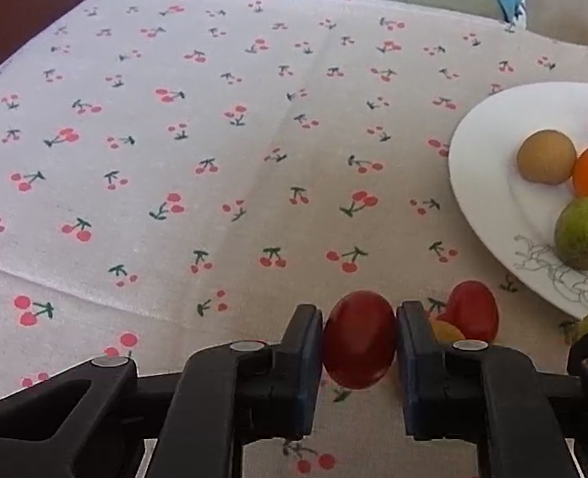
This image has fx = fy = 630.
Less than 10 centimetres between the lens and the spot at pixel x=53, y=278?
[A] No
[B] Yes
[A] No

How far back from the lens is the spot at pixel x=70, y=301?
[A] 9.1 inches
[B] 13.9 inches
[A] 9.1 inches

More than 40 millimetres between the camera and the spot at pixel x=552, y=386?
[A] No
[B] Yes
[B] Yes

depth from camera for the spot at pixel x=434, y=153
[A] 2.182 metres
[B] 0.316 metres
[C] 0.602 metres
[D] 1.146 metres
[B] 0.316 metres

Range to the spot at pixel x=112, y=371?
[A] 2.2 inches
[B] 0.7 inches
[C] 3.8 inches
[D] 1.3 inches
[C] 3.8 inches

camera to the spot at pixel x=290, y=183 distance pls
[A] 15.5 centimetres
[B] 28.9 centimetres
[B] 28.9 centimetres

